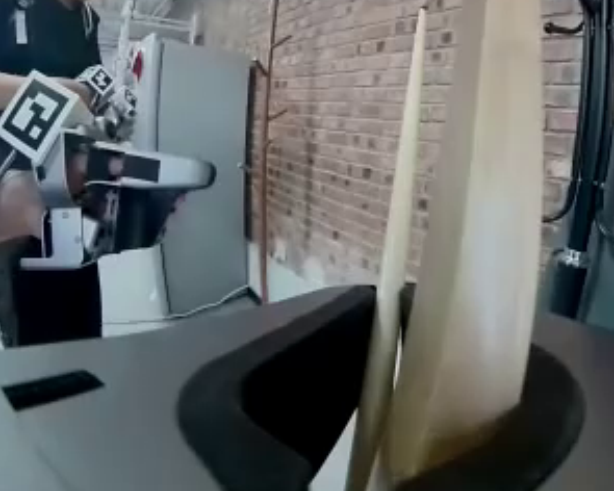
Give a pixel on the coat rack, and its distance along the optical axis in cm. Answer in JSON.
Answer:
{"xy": [592, 84], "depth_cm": 29.1}

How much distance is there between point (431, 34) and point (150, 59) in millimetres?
1356

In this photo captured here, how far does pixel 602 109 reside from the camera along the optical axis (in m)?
0.29

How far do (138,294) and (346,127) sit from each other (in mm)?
1671

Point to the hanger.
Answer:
(481,123)

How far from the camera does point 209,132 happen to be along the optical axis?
1.66m

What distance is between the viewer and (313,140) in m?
1.36

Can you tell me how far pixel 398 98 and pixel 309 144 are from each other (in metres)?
0.56

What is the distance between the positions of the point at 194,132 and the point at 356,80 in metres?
0.96

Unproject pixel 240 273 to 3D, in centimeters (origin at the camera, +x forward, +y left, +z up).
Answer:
(207.6, 40.8, -17.8)

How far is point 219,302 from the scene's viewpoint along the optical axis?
2031mm

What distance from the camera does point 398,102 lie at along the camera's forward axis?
0.93 metres

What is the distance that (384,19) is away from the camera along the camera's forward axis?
87.9 centimetres

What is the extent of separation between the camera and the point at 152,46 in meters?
1.33

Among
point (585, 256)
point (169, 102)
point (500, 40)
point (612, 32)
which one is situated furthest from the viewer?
point (169, 102)

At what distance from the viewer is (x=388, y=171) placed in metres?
1.04

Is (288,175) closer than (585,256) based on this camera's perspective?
No

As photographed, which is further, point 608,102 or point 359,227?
point 359,227

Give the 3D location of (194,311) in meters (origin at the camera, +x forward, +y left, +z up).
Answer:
(1.948, 0.647, -0.392)
